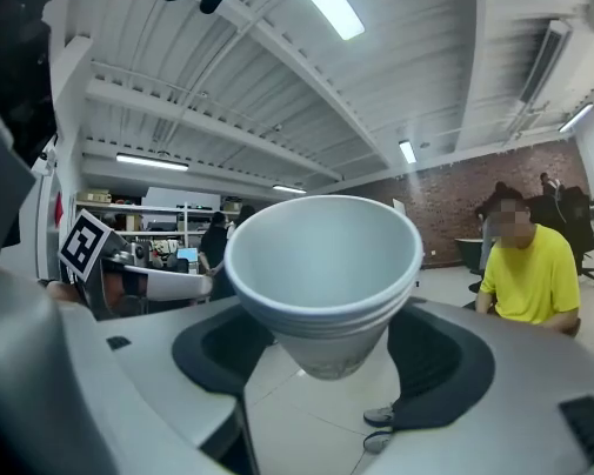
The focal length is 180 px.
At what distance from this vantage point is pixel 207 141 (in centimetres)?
278.7

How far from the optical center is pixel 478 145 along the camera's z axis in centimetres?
250.5

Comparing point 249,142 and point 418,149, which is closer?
point 249,142

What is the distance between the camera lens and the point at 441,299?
81.35 inches

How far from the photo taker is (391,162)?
3.891 m

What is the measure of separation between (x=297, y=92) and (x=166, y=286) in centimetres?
244.2

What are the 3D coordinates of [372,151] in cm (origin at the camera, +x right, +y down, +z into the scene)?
(166.4, -192.7, 344.1)

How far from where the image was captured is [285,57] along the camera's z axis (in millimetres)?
1097

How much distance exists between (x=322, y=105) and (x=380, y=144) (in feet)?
5.761

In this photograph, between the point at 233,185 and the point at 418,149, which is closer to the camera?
the point at 418,149

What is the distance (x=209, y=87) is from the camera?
158.1cm

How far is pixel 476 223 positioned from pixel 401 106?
10.460ft

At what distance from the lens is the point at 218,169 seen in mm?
3930

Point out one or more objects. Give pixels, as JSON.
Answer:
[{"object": "cups", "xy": [325, 266]}]

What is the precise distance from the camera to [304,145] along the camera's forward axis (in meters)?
3.178

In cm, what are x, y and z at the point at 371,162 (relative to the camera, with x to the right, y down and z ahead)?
(189.3, -191.5, 405.5)

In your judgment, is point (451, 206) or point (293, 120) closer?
point (293, 120)

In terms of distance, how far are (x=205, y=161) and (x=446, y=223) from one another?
572.0 centimetres
